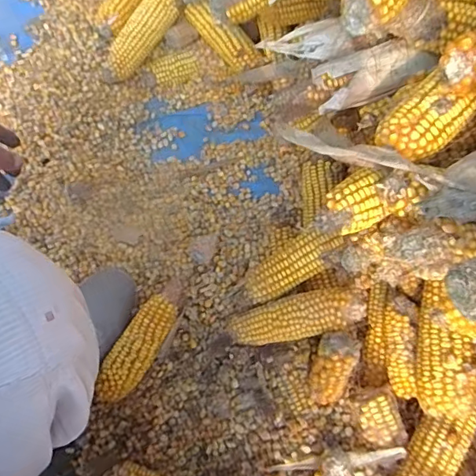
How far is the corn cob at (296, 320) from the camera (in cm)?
53.8
